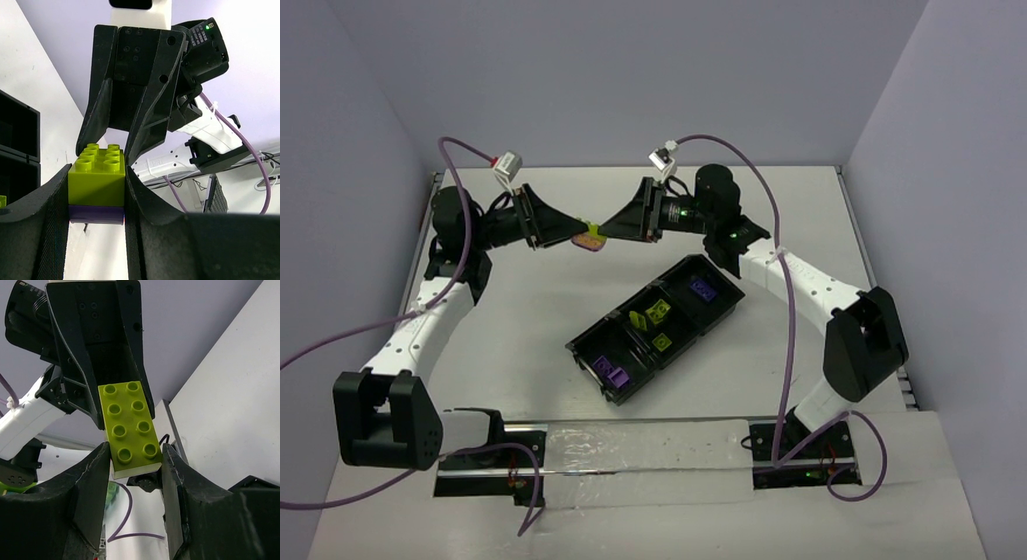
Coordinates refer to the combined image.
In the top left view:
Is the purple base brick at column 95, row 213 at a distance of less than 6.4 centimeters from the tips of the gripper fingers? Yes.
